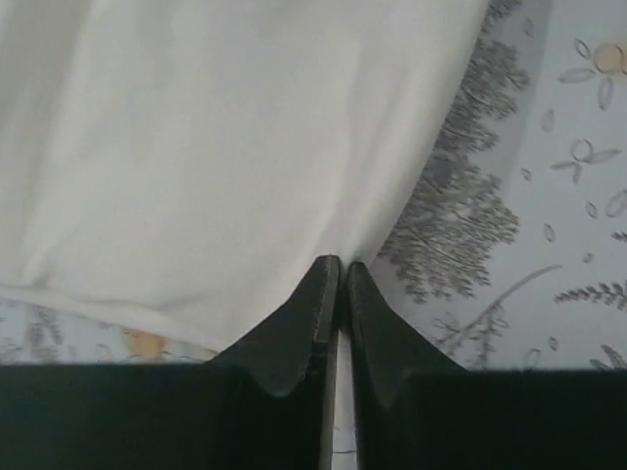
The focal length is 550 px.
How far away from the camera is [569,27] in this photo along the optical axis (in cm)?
17.3

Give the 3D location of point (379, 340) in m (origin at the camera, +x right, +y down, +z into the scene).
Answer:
(0.011, 0.017, 0.090)

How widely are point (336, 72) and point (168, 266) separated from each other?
9.7 centimetres

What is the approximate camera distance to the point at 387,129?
180 mm

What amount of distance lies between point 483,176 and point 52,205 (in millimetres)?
167

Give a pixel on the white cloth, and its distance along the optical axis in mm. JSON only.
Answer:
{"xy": [218, 76], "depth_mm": 205}

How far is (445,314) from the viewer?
0.623ft

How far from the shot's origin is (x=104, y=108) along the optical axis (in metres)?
0.217

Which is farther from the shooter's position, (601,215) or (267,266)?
(267,266)

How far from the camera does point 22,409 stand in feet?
0.110

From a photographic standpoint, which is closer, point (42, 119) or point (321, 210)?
point (321, 210)

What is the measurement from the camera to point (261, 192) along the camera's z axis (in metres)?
0.203

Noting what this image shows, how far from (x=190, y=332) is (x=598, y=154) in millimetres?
161

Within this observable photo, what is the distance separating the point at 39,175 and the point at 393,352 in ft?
0.616

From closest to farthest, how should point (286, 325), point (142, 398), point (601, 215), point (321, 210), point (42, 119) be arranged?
point (142, 398) → point (286, 325) → point (601, 215) → point (321, 210) → point (42, 119)

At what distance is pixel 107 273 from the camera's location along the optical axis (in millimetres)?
220

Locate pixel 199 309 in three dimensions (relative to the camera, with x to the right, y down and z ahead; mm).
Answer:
(-43, 28, 212)

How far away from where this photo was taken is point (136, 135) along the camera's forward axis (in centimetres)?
21.5
